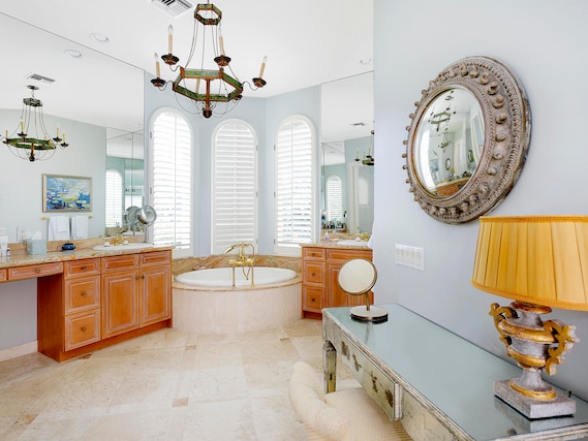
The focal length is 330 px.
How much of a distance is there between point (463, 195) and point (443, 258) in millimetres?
374

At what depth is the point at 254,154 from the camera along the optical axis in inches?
196

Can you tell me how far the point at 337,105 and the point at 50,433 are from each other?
4.35 metres

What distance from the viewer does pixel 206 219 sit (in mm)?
4778

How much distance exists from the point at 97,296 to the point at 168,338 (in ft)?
2.85

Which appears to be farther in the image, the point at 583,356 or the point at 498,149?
the point at 498,149

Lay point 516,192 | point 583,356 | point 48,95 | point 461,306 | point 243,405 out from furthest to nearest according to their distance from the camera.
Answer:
point 48,95 > point 243,405 > point 461,306 > point 516,192 > point 583,356

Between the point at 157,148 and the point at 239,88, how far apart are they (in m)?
2.13

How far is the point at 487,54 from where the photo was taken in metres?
1.39

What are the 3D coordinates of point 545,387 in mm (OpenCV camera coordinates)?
(707, 472, 938)

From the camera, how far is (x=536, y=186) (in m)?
1.18

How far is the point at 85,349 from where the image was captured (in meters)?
3.07

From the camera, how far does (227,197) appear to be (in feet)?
16.0

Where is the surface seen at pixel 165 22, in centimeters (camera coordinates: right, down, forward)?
(-120, -186, 302)

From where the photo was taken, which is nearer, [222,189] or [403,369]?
[403,369]

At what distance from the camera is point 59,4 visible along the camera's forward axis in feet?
8.86

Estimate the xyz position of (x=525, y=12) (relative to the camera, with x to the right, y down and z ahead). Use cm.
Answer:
(85, -77, 123)

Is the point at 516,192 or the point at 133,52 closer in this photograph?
the point at 516,192

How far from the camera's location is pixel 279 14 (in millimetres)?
2952

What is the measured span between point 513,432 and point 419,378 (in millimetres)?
297

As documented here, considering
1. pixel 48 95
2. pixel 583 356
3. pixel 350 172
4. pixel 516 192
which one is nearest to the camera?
pixel 583 356

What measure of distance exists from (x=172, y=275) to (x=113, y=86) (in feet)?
7.70

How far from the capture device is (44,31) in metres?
3.05
